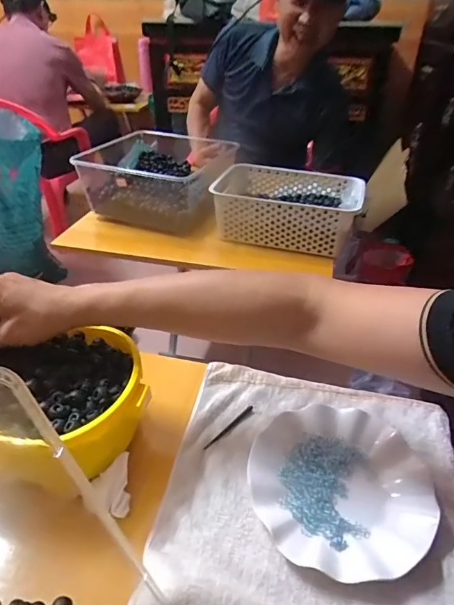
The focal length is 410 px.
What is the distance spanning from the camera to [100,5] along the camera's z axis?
7.204ft

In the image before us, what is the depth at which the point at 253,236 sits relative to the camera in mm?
863

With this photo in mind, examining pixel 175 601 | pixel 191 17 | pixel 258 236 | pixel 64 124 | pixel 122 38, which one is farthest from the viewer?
pixel 122 38

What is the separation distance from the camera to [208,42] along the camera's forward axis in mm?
1554

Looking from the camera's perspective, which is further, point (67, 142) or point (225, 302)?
point (67, 142)

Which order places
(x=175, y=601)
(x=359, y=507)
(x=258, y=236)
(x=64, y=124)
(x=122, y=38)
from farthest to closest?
(x=122, y=38) → (x=64, y=124) → (x=258, y=236) → (x=359, y=507) → (x=175, y=601)

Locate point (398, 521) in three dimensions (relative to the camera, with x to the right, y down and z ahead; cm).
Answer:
(16.8, 21.3, 40.2)

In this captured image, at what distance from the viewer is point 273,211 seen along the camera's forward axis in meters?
0.815

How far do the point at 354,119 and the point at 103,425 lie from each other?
5.609 ft

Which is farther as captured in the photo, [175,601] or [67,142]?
[67,142]

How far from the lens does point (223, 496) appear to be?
429mm

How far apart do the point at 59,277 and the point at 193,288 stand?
1344mm

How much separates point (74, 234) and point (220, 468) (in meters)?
0.661

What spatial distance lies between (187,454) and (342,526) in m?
0.176

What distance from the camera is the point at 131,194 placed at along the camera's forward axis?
0.932 m

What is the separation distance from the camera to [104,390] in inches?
16.42

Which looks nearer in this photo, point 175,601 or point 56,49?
point 175,601

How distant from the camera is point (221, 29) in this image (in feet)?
4.770

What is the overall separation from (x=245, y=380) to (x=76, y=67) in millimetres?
1715

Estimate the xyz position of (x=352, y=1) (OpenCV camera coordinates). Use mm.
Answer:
(445, -1062, 1432)

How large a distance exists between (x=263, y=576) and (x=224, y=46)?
4.336 ft

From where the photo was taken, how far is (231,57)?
123.7 cm

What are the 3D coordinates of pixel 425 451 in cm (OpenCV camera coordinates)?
(22.9, 17.2, 47.5)
